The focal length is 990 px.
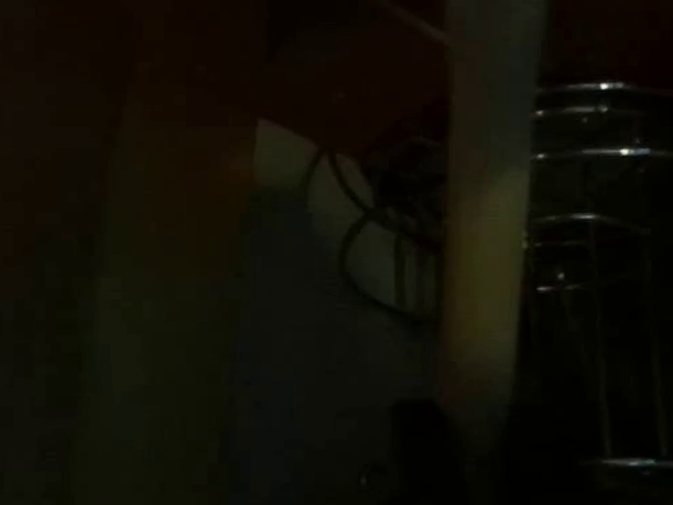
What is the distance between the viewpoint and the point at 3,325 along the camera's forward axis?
211 mm

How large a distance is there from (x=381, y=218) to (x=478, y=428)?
0.28 meters

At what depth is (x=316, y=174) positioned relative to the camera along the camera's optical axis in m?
0.42

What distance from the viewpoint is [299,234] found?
40.7 cm

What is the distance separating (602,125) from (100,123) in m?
0.20

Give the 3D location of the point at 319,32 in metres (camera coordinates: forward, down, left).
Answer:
(0.336, -0.072, 0.006)

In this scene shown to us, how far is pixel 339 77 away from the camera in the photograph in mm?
362

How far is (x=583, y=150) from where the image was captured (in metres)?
0.36

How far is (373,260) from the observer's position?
43.9cm

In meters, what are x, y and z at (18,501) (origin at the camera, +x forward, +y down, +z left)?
(0.200, 0.052, 0.067)

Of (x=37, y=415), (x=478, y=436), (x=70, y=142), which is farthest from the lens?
(x=70, y=142)

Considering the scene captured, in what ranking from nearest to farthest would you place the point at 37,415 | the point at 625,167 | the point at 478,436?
the point at 478,436
the point at 37,415
the point at 625,167

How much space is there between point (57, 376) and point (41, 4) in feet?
0.31

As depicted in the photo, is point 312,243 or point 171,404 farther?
point 312,243

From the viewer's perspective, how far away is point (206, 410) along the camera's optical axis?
238mm

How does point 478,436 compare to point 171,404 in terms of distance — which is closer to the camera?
point 478,436

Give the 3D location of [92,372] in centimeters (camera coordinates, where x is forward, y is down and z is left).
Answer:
(22.1, 2.7, 5.6)

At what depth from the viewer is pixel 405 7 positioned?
0.33 m

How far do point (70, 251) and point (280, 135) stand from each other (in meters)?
0.19

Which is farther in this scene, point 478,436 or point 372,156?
point 372,156

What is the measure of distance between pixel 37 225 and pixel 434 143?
198 mm

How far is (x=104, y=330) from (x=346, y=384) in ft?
0.65

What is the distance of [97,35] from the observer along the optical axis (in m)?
0.26
